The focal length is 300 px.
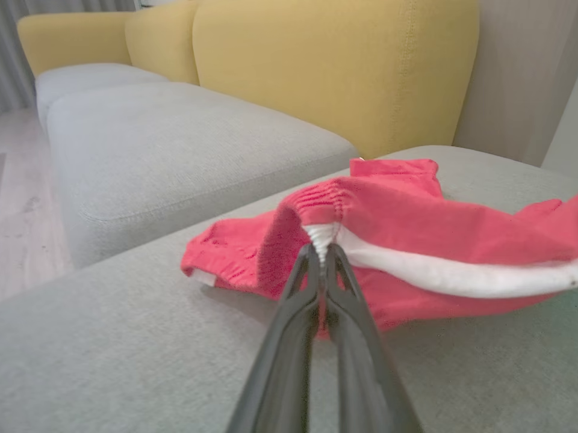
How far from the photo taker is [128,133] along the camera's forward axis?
63.9 centimetres

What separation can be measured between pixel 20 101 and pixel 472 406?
142.66 inches

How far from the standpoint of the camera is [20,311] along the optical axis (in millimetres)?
233

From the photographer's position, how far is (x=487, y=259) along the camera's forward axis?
0.437 feet

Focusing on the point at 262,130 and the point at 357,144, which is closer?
the point at 262,130

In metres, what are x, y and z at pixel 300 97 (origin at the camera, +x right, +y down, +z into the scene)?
(0.033, -0.335, 0.840)

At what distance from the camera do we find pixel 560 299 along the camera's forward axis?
0.197 meters

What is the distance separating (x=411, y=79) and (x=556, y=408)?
0.613 meters

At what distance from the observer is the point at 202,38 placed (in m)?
1.254

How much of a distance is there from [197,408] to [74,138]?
2.384 ft

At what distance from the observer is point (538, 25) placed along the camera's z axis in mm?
585

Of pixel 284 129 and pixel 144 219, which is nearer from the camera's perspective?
pixel 144 219

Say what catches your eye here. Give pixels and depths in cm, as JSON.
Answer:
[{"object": "yellow backrest", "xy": [332, 66], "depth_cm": 71.4}]

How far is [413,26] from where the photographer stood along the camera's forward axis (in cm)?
55.3

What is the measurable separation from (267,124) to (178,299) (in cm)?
53.3

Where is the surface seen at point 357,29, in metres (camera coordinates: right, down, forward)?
(0.148, -0.401, 0.628)

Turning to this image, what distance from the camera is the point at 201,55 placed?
1.310 meters

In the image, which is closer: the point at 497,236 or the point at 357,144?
the point at 497,236
